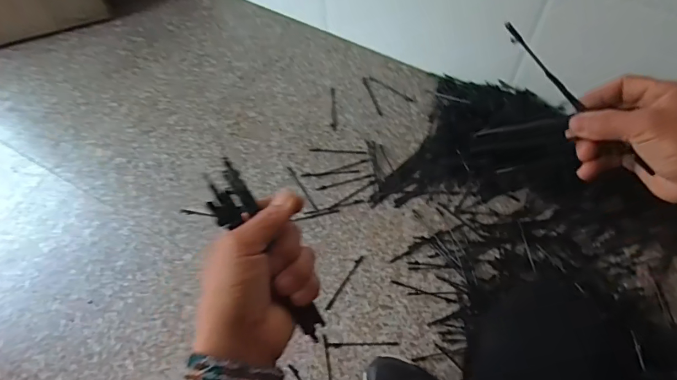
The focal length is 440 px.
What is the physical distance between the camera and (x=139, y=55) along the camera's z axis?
1.046 metres

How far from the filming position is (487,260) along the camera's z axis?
77.5 cm

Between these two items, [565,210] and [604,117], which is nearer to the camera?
[604,117]

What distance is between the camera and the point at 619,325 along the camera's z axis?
0.682 meters

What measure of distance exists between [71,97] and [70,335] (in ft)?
1.718

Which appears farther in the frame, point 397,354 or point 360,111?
point 360,111

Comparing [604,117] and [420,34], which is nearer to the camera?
[604,117]

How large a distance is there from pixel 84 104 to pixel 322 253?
633 millimetres

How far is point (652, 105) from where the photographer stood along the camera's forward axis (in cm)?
32.9

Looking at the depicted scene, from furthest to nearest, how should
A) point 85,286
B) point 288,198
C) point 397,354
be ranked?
point 85,286
point 397,354
point 288,198

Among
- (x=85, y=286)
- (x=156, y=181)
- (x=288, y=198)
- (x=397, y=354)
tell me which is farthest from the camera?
(x=156, y=181)

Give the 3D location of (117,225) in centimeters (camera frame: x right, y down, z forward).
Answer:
(-41.6, 6.7, 84.8)

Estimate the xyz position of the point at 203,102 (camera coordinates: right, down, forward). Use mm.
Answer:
(-296, -191, 981)

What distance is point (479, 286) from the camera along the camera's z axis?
2.458 ft

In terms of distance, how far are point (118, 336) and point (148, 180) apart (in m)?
0.300

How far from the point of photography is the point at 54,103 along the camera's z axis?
38.73 inches

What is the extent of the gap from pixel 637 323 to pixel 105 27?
127.3 centimetres

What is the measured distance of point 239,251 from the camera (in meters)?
0.274

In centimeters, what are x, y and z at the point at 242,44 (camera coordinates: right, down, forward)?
(-21.9, -33.4, 102.6)

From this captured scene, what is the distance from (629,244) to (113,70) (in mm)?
1141

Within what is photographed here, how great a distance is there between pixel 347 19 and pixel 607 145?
759mm

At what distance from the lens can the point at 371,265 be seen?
78.6 centimetres

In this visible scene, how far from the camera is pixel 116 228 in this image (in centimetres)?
84.7
